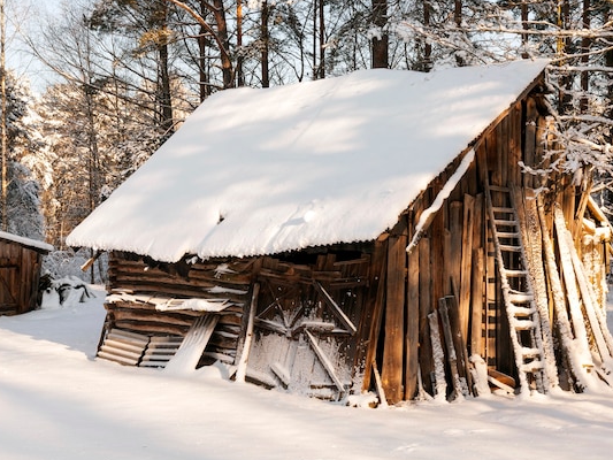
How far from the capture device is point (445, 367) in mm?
8937

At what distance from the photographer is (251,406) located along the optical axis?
7.98m

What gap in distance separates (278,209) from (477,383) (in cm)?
382

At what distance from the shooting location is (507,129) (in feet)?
32.6

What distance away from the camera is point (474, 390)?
8774 millimetres

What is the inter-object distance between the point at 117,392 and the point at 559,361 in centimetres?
660

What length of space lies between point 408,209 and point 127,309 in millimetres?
6197

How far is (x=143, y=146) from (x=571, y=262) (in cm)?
1421

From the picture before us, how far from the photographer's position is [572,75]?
13775mm

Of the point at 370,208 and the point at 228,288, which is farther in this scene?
the point at 228,288

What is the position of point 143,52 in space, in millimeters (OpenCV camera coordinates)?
(-4731, -5148, 17965)

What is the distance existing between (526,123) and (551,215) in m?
1.58

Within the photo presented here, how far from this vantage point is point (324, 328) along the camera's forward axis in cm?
887

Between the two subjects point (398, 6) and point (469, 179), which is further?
point (398, 6)

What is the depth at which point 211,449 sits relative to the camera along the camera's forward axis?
6093 mm

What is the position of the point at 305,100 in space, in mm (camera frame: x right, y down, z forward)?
(-23, -2596, 12441)

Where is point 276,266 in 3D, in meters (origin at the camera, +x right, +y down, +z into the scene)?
(-0.46, 0.56, 9.53)

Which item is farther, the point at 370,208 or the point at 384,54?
the point at 384,54

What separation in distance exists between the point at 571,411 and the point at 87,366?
7659 mm

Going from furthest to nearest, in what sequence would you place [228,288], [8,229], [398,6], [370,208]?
[8,229] → [398,6] → [228,288] → [370,208]

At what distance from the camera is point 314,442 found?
6405 millimetres

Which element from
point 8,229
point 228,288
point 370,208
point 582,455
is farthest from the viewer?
point 8,229

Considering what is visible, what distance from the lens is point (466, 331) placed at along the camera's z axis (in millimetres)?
9083
